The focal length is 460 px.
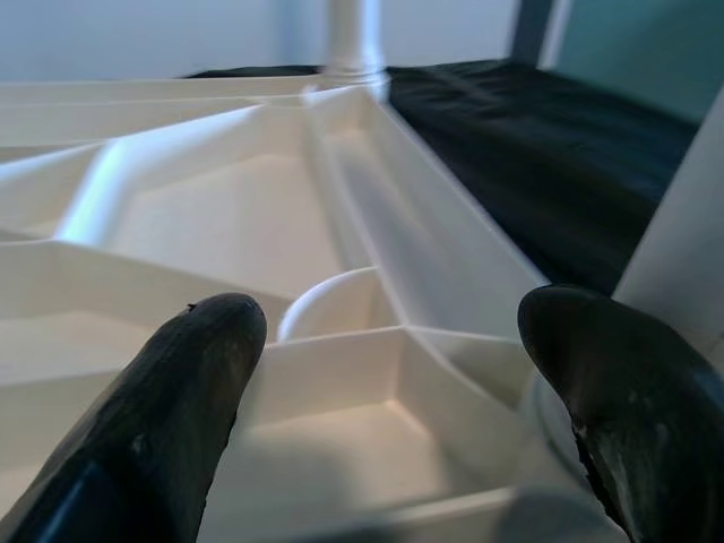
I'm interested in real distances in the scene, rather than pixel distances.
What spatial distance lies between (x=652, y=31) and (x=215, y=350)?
1.06m

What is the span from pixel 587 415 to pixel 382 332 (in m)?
0.06

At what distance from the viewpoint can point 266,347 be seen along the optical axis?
11.5cm

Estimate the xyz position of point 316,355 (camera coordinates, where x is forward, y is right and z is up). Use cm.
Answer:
(12.4, -1.3, -2.4)

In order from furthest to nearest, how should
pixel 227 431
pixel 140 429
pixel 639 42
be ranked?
pixel 639 42 > pixel 227 431 > pixel 140 429

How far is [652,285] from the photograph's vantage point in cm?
8.6

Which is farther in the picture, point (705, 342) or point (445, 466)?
point (445, 466)

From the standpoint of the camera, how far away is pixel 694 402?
6.0 cm

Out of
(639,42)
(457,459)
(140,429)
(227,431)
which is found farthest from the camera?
(639,42)

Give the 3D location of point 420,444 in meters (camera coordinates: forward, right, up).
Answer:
(0.126, 0.016, -0.049)

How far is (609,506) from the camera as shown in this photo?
74mm

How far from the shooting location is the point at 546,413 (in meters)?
0.10

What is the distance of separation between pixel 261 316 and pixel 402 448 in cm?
5.6

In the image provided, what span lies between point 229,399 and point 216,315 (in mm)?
15

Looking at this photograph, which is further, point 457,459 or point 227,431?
point 457,459

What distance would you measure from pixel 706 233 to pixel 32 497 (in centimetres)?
10.4

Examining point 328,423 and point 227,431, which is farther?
point 328,423

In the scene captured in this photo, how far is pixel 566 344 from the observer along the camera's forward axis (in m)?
0.09

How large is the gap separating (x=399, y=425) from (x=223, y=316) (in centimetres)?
6.9

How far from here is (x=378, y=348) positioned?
0.13 metres

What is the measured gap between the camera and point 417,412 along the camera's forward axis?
0.431 feet

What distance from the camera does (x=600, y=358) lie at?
7.5 cm

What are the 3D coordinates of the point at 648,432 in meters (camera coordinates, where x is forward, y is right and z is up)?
(0.063, 0.040, -0.023)
